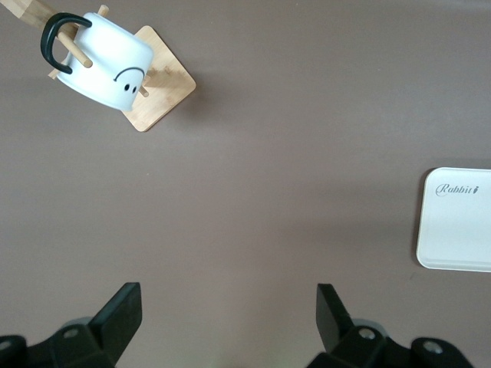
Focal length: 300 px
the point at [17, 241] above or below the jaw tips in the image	above
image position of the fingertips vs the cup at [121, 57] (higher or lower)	lower
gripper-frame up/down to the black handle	22cm up
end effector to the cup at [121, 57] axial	20cm
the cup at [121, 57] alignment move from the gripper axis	14cm to the left and 20cm up
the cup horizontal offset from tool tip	14cm to the left
